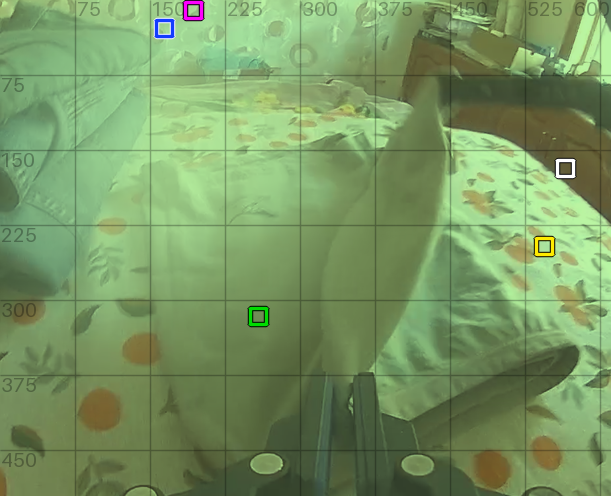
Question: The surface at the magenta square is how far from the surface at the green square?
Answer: 198.0 cm

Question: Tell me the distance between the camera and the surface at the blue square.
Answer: 169.3 cm

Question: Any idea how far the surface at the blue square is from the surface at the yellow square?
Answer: 195.8 cm

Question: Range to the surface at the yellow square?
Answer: 31.8 cm

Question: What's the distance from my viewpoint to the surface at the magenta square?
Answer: 168.9 cm

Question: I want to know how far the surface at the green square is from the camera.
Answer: 19.7 cm

